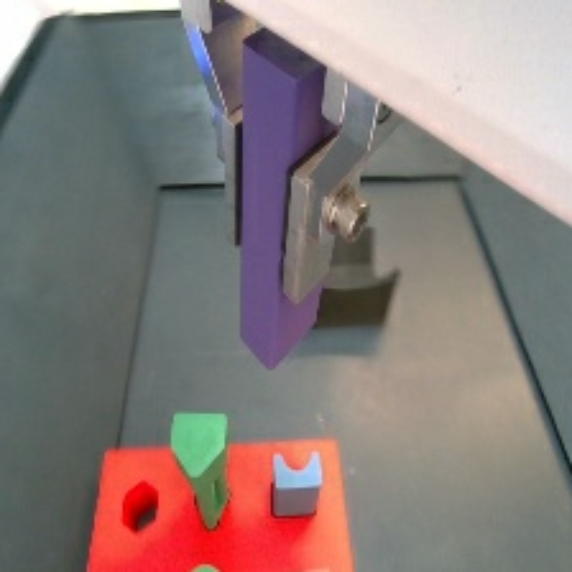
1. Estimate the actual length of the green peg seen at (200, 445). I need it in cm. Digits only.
8
